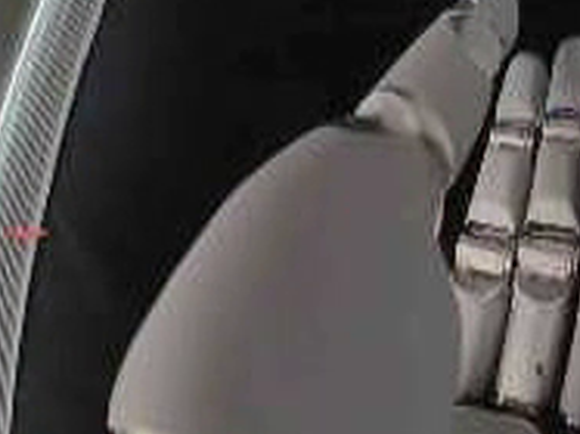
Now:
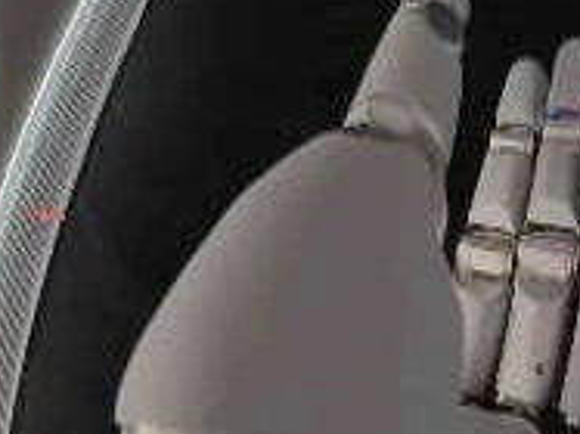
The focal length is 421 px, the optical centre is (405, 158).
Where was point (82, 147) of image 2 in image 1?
[52, 155]
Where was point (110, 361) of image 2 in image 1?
[97, 368]
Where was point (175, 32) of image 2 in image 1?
[136, 25]
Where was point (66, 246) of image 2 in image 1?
[45, 258]
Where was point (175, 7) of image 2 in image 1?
[134, 0]
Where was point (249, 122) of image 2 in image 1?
[215, 106]
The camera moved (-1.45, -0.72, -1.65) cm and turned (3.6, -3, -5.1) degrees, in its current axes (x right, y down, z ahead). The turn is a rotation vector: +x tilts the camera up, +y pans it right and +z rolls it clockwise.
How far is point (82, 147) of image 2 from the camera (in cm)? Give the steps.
Match in image 1: (52, 155)
Lens distortion: too large to triangulate
Depth ≈ 129.0 cm
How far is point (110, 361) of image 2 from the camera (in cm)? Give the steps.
Match in image 1: (97, 368)
Lens distortion: too large to triangulate
Depth ≈ 93.0 cm
